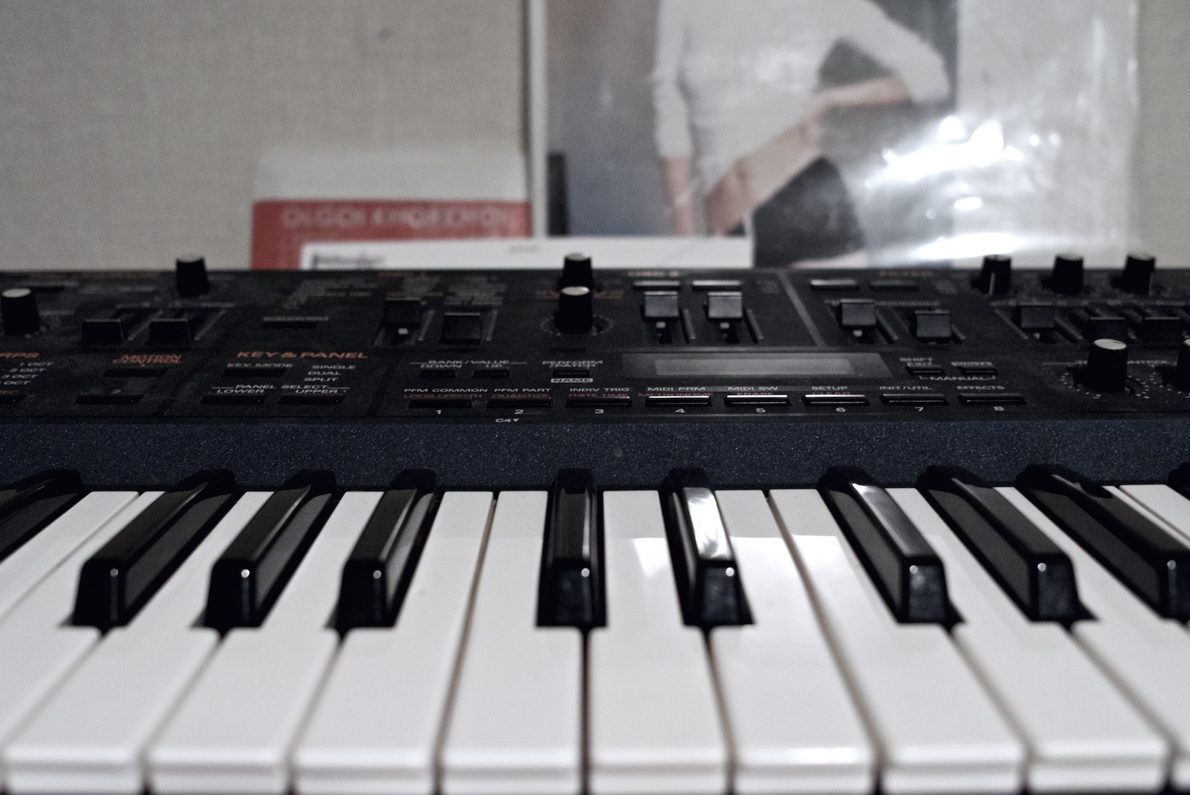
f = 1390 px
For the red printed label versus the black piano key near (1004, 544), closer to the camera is the black piano key.
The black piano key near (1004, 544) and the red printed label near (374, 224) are 15.4 in apart.
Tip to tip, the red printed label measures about 4.7 in.
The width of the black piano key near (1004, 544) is 0.5 in.
